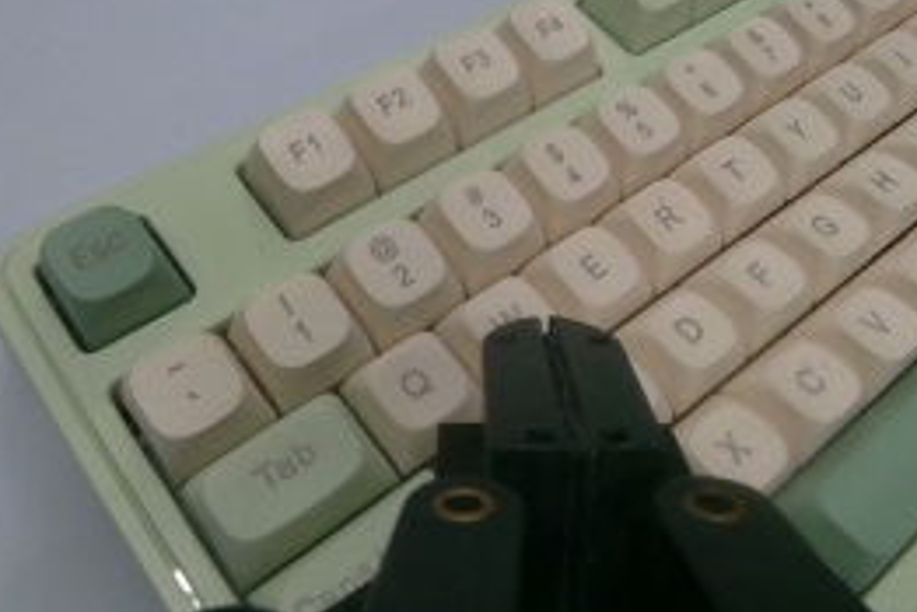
Question: Grasp planning: width of the green Esc key seen at (113, 278) (inches)?
Answer: 0.7 inches

Question: How far does the keyboard seen at (806, 152) lie from the point of view of this shot (inches)?
Answer: 5.9 inches

Question: how far is it the keyboard seen at (806, 152) to the green Esc key seen at (113, 278)
Report lengths in inches.
Answer: 5.1 inches

Question: Report the depth value at the green Esc key seen at (113, 278). Report lengths in inches.
Answer: 4.6 inches

